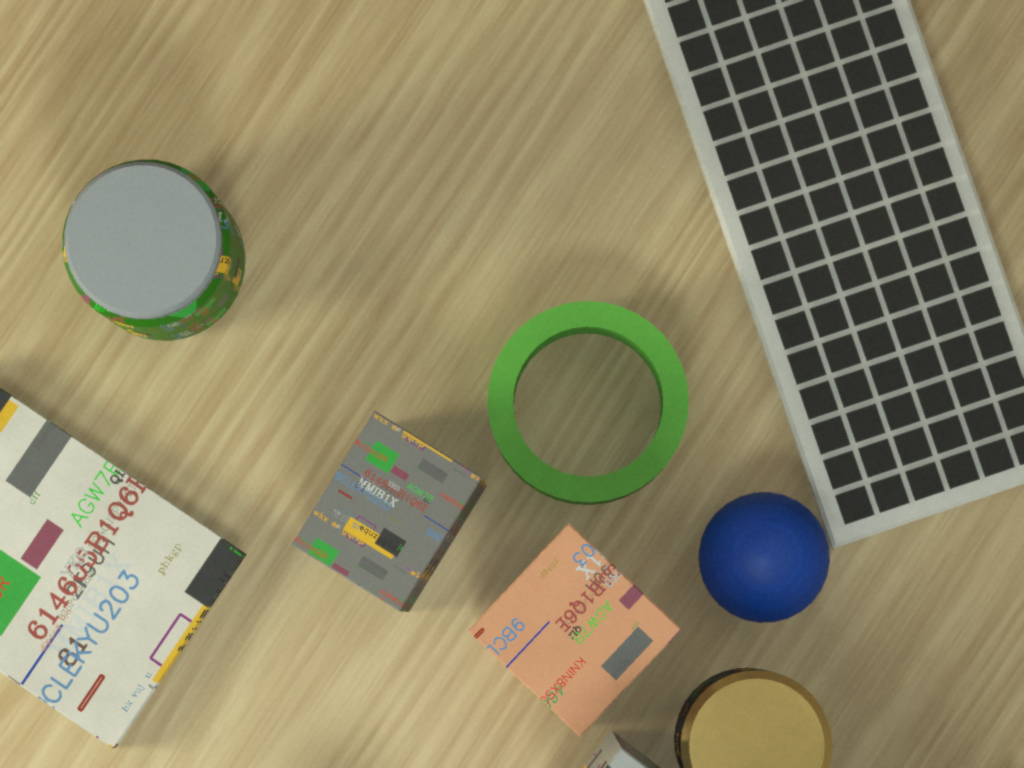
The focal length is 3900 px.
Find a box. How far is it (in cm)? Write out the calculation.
Position in the image: (574, 630)
Endpoints: (518, 577), (630, 682)
Size in pixels = √((630 − 518)² + (682 − 577)²) = 154 px
Actual size ≈ 7.1 cm
Distance = focal length × actual size ÷ size in pixels = 3900 × 7.1 ÷ 154 = 179.8 cm
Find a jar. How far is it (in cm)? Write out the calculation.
Position in the image: (153, 250)
Endpoints: (88, 303), (218, 199)
Size in pixels = √((218 − 88)² + (303 − 199)²) = 166 px
Actual size ≈ 8.3 cm
Distance = focal length × actual size ÷ size in pixels = 3900 × 8.3 ÷ 166 = 195.0 cm
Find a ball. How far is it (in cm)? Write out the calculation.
Position in the image: (764, 557)
Endpoints: (699, 557), (829, 557)
Size in pixels = 829 − 699 = 130 px
Actual size ≈ 6.5 cm
Distance = focal length × actual size ÷ size in pixels = 3900 × 6.5 ÷ 130 = 195.0 cm
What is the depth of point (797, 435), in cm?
200.5
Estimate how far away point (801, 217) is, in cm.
200.9
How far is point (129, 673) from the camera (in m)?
1.997
